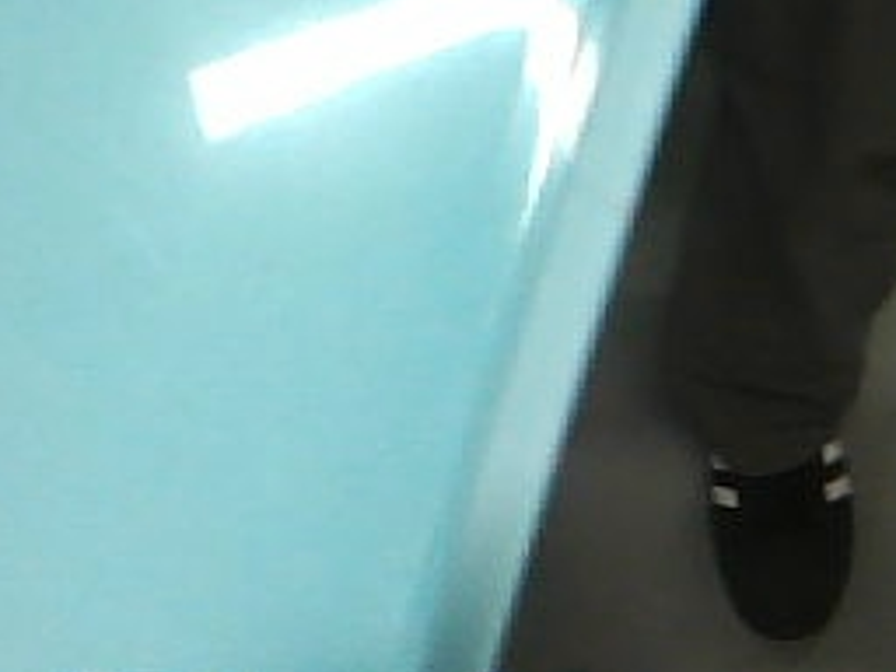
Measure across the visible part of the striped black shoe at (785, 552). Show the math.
Real size: about 11.8 cm
Edges: (776, 474), (796, 637)
Size in pixels = sqrt((796 - 776)^2 + (637 - 474)^2) = 164 px
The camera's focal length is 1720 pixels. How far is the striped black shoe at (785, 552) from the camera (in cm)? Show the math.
Distance from the camera = focal length * real size / size in pixels = 1720 * 11.8 / 164 = 123.8 cm
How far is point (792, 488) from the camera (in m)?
1.260
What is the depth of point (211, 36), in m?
0.191
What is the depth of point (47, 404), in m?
0.190
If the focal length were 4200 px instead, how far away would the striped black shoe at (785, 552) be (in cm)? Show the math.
Distance from the camera = focal length * real size / size in pixels = 4200 * 11.8 / 164 = 302.2 cm
